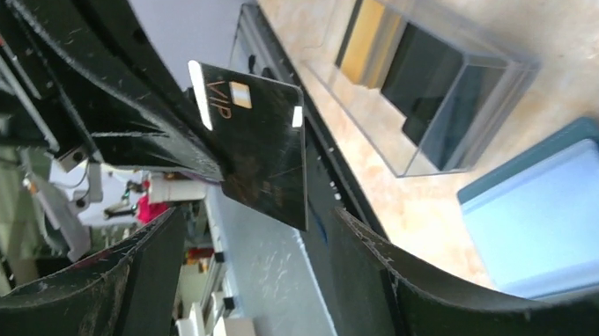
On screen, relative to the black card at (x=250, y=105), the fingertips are lower.
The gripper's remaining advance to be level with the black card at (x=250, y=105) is 43 mm.
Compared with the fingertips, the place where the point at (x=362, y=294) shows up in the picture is lower.
